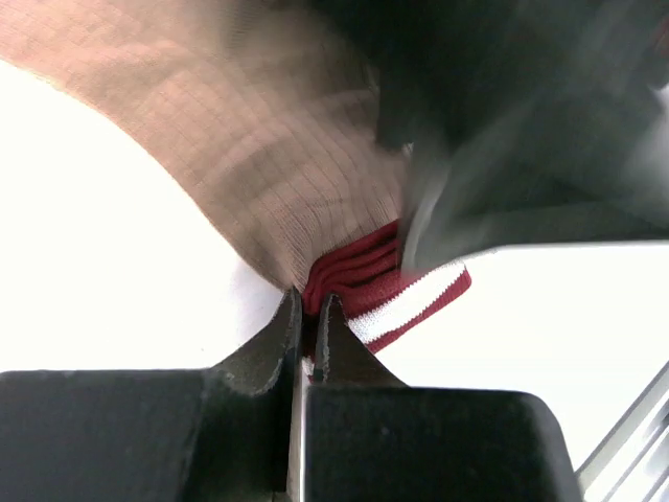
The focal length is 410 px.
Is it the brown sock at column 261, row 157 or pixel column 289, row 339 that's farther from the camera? brown sock at column 261, row 157
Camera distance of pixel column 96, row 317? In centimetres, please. 13.0
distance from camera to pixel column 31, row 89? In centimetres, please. 11.9
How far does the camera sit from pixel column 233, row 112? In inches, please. 5.5
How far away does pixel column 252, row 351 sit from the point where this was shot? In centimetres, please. 9.0
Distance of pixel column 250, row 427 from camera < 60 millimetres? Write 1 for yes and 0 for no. 1
